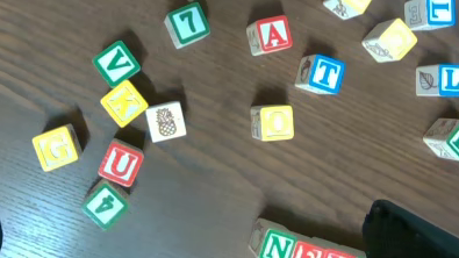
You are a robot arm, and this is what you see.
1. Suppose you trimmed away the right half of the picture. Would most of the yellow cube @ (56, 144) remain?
Yes.
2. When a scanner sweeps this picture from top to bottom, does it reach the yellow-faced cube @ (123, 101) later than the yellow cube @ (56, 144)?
No.
